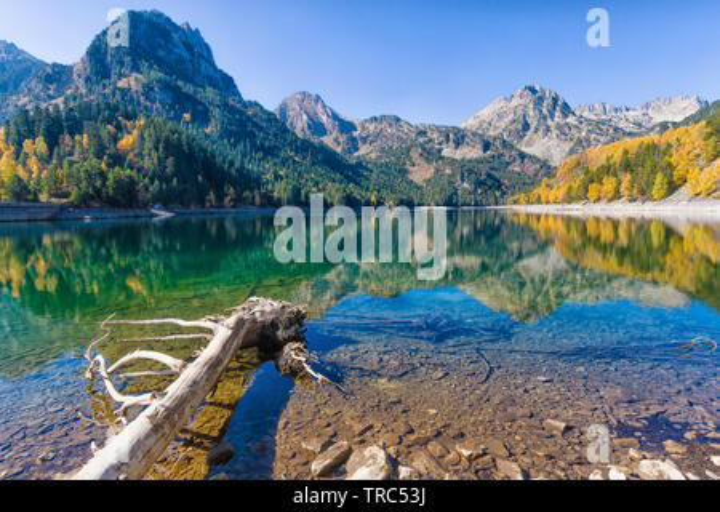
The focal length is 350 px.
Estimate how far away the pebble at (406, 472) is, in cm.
562.5
